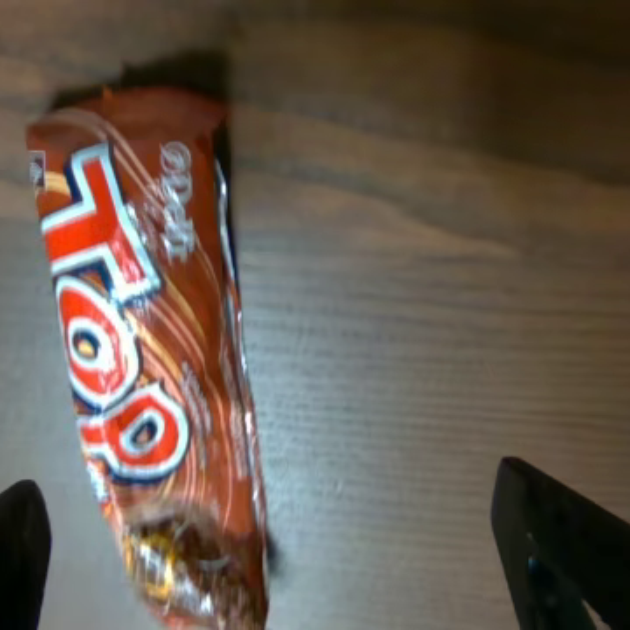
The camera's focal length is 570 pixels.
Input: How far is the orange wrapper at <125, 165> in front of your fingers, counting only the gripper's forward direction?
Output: About 4.9 cm, forward only.
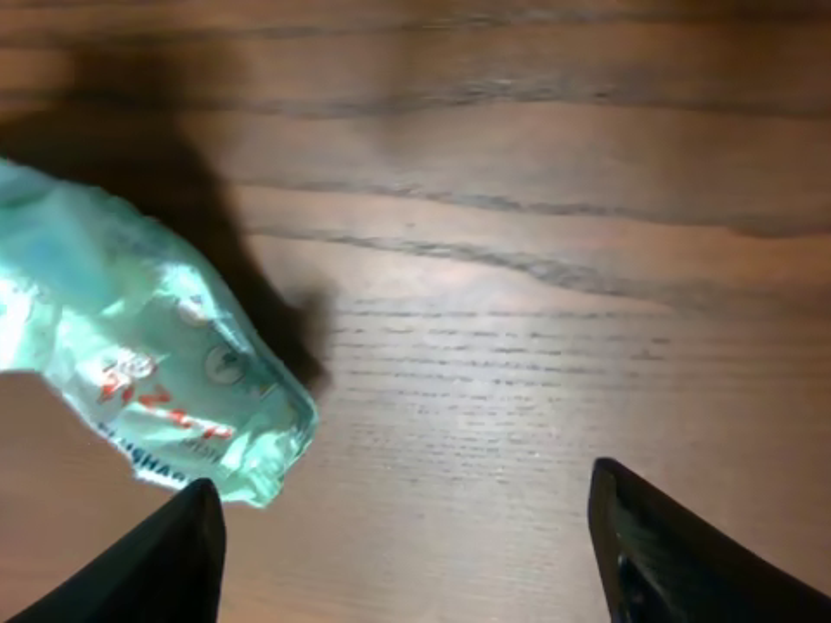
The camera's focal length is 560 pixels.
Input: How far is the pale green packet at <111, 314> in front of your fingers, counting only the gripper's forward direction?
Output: About 4.6 cm, forward only.
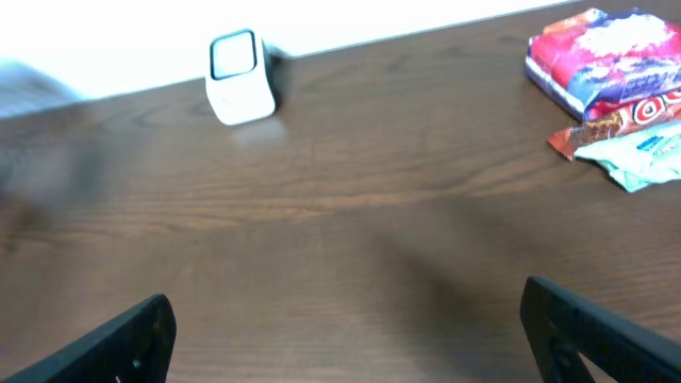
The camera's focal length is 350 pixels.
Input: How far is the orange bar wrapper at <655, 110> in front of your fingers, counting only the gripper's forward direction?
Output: About 26.9 cm, forward only.
